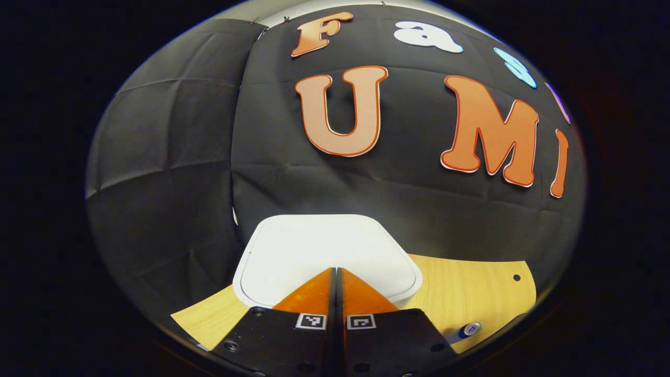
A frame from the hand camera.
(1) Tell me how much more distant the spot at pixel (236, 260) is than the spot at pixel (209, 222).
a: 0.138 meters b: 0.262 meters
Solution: a: 0.138 meters
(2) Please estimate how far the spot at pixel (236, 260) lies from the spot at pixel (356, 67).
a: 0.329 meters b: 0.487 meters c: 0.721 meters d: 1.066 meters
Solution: d: 1.066 meters
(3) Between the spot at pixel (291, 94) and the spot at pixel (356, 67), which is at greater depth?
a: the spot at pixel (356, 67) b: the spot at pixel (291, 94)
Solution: b: the spot at pixel (291, 94)
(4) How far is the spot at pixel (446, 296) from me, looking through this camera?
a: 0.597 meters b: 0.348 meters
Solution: b: 0.348 meters
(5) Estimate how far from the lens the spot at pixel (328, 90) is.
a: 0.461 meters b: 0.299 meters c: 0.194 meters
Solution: a: 0.461 meters
